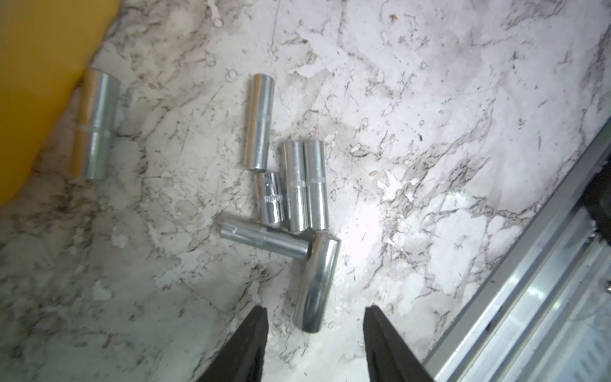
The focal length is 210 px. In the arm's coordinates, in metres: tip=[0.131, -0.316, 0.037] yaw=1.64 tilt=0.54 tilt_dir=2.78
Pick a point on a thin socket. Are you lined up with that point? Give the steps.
Thin socket: at (264, 242)
Where the gripper would land: (303, 298)
Offset right in the picture ≈ -0.020 m
Offset up in the picture ≈ 0.027 m
Picture right, in the arm's axes = (cos(yaw), sin(yaw)) = (cos(1.64), sin(1.64)) = (-0.069, 0.998)
Picture up, in the arm's axes = (-sin(yaw), cos(yaw)) = (-0.998, -0.069)
Move = offset right × picture right + offset up × picture up = -0.020 × (-0.069, 0.998) + 0.027 × (-0.998, -0.069) = (-0.026, -0.022) m
New position = tip + move = (0.131, -0.316) + (-0.026, -0.022) = (0.105, -0.338) m
Length of the move = √((-0.026)² + (-0.022)²) = 0.034 m
Lined up (within 0.02 m)? 0.034 ≥ 0.02, so no
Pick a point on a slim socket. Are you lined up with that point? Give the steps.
Slim socket: at (259, 122)
Where the gripper would land: (303, 298)
Offset right in the picture ≈ -0.022 m
Offset up in the picture ≈ 0.085 m
Picture right, in the arm's axes = (cos(yaw), sin(yaw)) = (cos(1.64), sin(1.64)) = (-0.069, 0.998)
Picture up, in the arm's axes = (-sin(yaw), cos(yaw)) = (-0.998, -0.069)
Move = offset right × picture right + offset up × picture up = -0.022 × (-0.069, 0.998) + 0.085 × (-0.998, -0.069) = (-0.083, -0.028) m
New position = tip + move = (0.131, -0.316) + (-0.083, -0.028) = (0.048, -0.344) m
Length of the move = √((-0.083)² + (-0.028)²) = 0.088 m
Lined up (within 0.02 m)? 0.088 ≥ 0.02, so no
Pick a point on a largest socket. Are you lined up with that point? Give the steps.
Largest socket: at (317, 281)
Where the gripper would land: (303, 298)
Offset right in the picture ≈ 0.007 m
Offset up in the picture ≈ 0.009 m
Picture right, in the arm's axes = (cos(yaw), sin(yaw)) = (cos(1.64), sin(1.64)) = (-0.069, 0.998)
Picture up, in the arm's axes = (-sin(yaw), cos(yaw)) = (-0.998, -0.069)
Move = offset right × picture right + offset up × picture up = 0.007 × (-0.069, 0.998) + 0.009 × (-0.998, -0.069) = (-0.009, 0.006) m
New position = tip + move = (0.131, -0.316) + (-0.009, 0.006) = (0.122, -0.310) m
Length of the move = √((-0.009)² + 0.006²) = 0.011 m
Lined up (within 0.02 m)? 0.011 < 0.02, so yes
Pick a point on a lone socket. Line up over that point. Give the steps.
Lone socket: at (94, 123)
Where the gripper would land: (303, 298)
Offset right in the picture ≈ -0.093 m
Offset up in the picture ≈ 0.080 m
Picture right, in the arm's axes = (cos(yaw), sin(yaw)) = (cos(1.64), sin(1.64)) = (-0.069, 0.998)
Picture up, in the arm's axes = (-sin(yaw), cos(yaw)) = (-0.998, -0.069)
Move = offset right × picture right + offset up × picture up = -0.093 × (-0.069, 0.998) + 0.080 × (-0.998, -0.069) = (-0.073, -0.098) m
New position = tip + move = (0.131, -0.316) + (-0.073, -0.098) = (0.058, -0.414) m
Length of the move = √((-0.073)² + (-0.098)²) = 0.122 m
Already lined up (within 0.02 m)? 0.122 ≥ 0.02, so no
